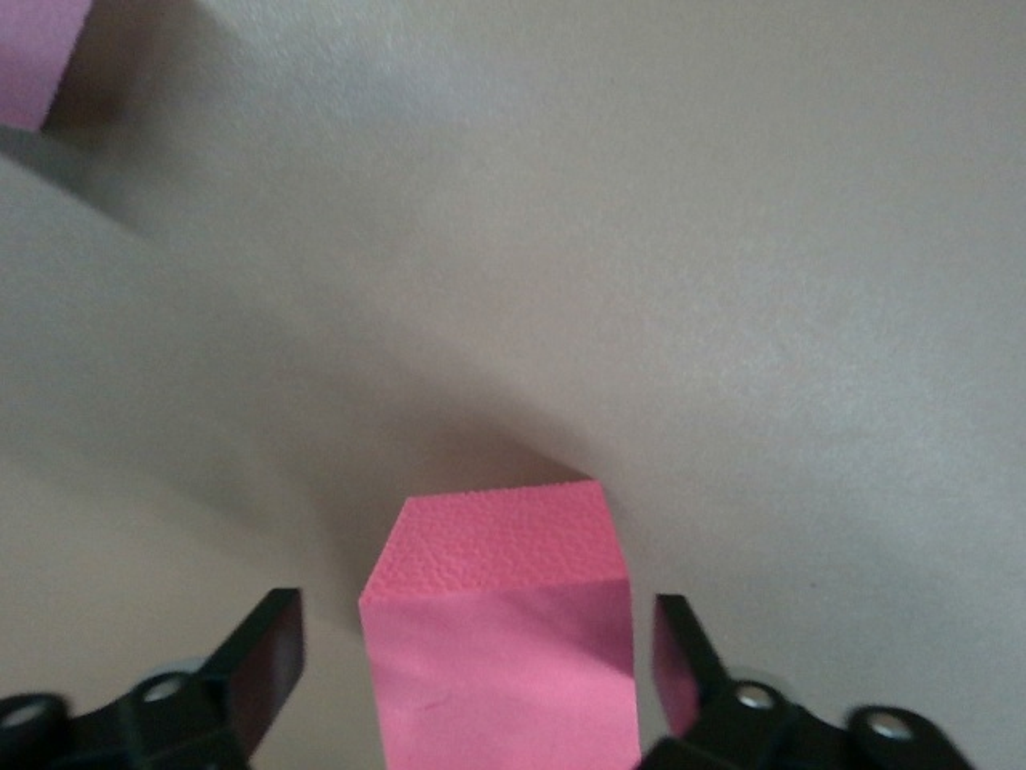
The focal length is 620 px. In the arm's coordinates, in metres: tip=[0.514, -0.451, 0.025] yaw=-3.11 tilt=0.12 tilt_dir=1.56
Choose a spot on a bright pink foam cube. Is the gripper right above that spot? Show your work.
Bright pink foam cube: at (497, 597)
Where the gripper would land: (479, 626)
Offset right in the picture ≈ 0.007 m
Offset up in the picture ≈ 0.026 m
Picture right, in the arm's axes = (cos(yaw), sin(yaw)) = (cos(-3.11), sin(-3.11)) = (-1.000, -0.032)
Picture up, in the arm's axes = (-sin(yaw), cos(yaw)) = (0.032, -1.000)
Move = offset right * picture right + offset up * picture up = 0.007 * (-1.000, -0.032) + 0.026 * (0.032, -1.000) = (-0.006, -0.026) m
Goal = tip + move = (0.514, -0.451) + (-0.006, -0.026) = (0.508, -0.477) m
Distance to move = sqrt((-0.006)^2 + (-0.026)^2) = 0.027 m
Lined up (within 0.02 m)? 0.027 >= 0.02, so no
